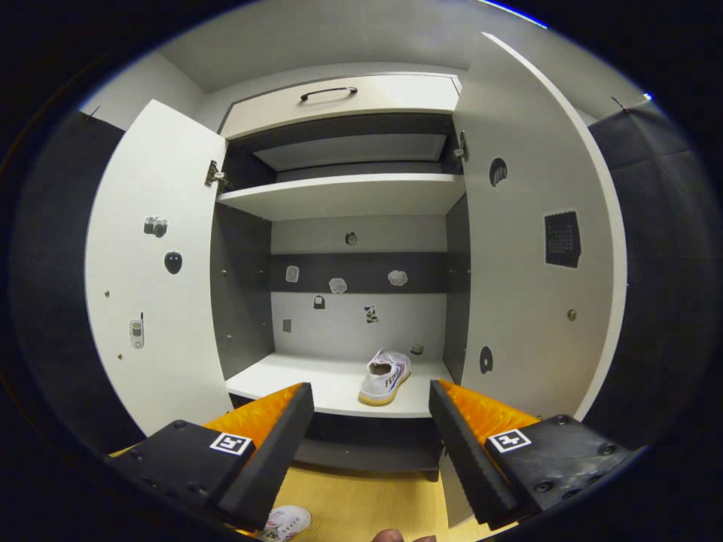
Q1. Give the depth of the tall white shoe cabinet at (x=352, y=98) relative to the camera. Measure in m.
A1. Around 0.350 m

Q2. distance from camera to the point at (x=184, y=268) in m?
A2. Around 0.327 m

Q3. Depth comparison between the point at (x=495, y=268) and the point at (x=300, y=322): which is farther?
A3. The point at (x=300, y=322)

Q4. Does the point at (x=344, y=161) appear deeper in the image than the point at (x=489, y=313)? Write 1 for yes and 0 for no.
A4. 1

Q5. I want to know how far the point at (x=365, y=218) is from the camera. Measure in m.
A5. Around 0.659 m

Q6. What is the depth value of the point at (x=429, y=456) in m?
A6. Around 0.376 m

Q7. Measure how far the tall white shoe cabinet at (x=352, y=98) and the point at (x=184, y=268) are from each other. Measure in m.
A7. Around 0.462 m

